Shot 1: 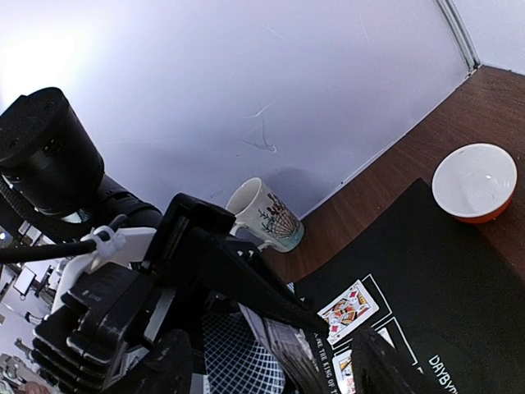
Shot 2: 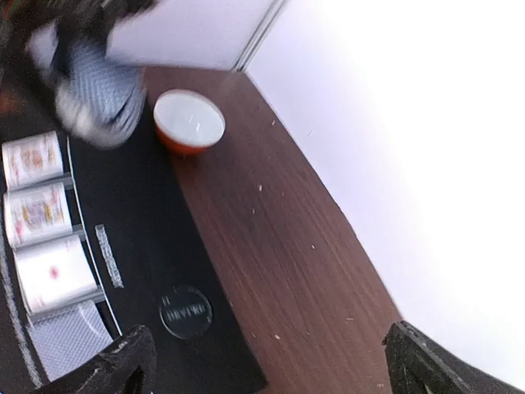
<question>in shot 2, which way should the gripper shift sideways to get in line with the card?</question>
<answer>left</answer>
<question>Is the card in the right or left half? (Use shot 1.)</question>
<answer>right</answer>
